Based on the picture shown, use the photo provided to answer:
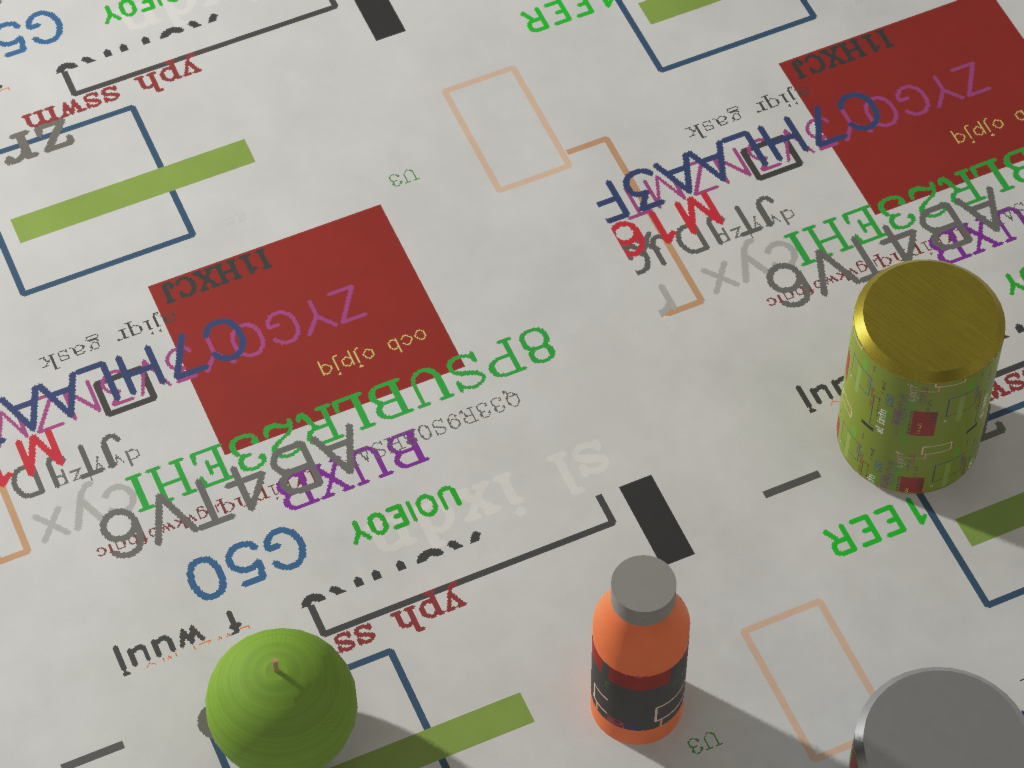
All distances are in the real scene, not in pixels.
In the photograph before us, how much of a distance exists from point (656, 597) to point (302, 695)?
174mm

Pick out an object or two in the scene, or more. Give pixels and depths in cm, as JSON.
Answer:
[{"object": "can", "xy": [919, 375], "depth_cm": 140.6}]

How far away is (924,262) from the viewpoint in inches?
56.71

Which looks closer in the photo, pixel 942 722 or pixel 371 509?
pixel 942 722

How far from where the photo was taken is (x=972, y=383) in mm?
1416

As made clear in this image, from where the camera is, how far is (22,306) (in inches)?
61.64

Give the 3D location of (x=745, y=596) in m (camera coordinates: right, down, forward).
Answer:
(0.117, 0.107, 1.463)

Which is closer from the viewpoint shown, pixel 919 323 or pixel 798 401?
pixel 919 323

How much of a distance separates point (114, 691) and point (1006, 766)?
1.425 feet

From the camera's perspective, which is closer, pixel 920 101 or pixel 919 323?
pixel 919 323

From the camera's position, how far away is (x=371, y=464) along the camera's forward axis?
59.37 inches

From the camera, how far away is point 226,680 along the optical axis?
1.371 m

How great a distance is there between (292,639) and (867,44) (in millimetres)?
522

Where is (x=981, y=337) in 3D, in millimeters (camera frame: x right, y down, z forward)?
(228, -23, 1415)

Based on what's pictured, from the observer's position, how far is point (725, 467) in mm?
1505

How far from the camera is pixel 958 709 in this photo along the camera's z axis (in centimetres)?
138.7

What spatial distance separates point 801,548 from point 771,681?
78 millimetres

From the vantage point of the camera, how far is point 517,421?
4.993ft
